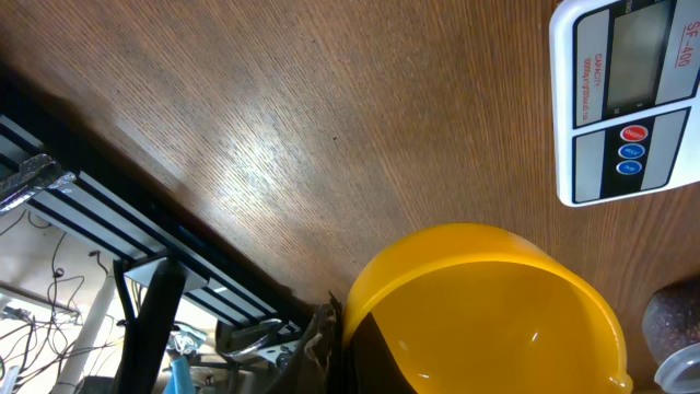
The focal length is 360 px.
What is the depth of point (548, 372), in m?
0.106
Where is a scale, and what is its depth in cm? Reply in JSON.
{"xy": [623, 43], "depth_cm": 16.4}
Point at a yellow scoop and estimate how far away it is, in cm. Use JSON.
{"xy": [497, 324], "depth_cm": 11.1}
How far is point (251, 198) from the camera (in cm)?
25.3
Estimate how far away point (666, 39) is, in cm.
16.2
